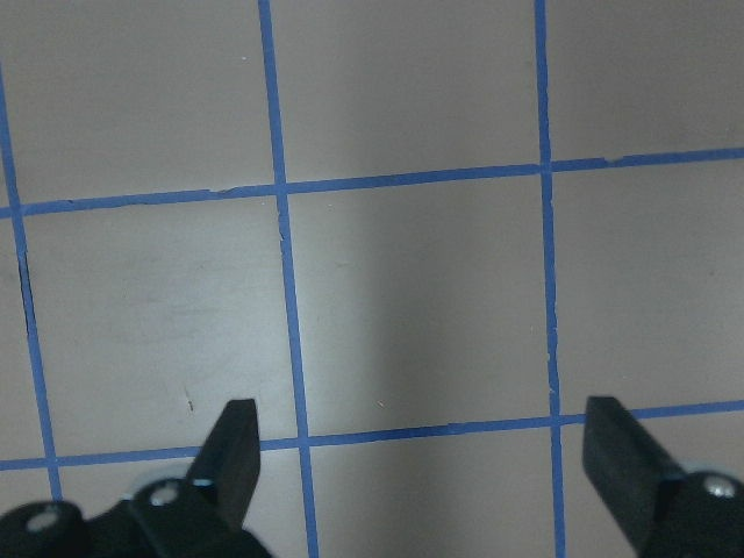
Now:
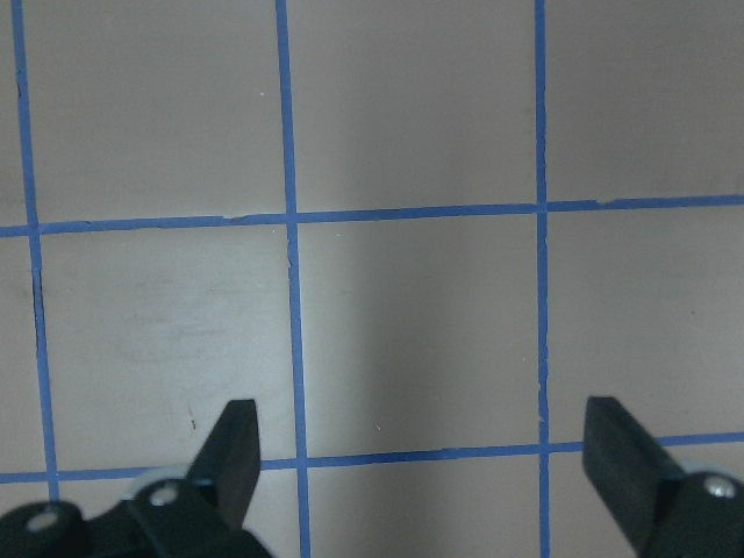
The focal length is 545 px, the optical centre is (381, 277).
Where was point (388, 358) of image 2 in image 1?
[389, 332]
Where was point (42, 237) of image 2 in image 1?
[25, 219]
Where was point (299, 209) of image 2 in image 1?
[288, 179]
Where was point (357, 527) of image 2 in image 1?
[363, 506]
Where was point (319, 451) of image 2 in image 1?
[321, 429]
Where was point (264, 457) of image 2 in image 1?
[265, 438]
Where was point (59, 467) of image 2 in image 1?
[58, 453]
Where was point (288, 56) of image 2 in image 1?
[270, 15]
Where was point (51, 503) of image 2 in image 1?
on the gripper
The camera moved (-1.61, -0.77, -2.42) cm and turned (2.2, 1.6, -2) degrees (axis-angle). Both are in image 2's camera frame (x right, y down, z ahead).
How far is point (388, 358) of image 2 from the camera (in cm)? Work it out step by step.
Match in image 1: (389, 332)
Lens distortion: small
Corrected for the turn = (389, 332) rotated by (-2.2, -1.6, 2) degrees = (371, 353)
Shift in x = 371 - 388 = -17 px
Pixels from centre = 371 - 381 = -10 px
Depth = (focal length · move right - pixels from centre · move ahead) / shift = (545 · (-1.61) - (-10) · (-2.42)) / (-17) = (-877.45 - 24.2) / (-17) = -901.65 / (-17) = 53.0 cm
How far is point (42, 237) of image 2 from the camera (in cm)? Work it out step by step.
Match in image 1: (25, 219)
Lens distortion: small
Corrected for the turn = (25, 219) rotated by (-2.2, -1.6, 2) degrees = (6, 226)
Shift in x = 6 - 42 = -36 px
Pixels from centre = 6 - 381 = -375 px
Depth = (focal length · move right - pixels from centre · move ahead) / shift = (545 · (-1.61) - (-375) · (-2.42)) / (-36) = (-877.45 - 907.5) / (-36) = -1784.95 / (-36) = 49.6 cm
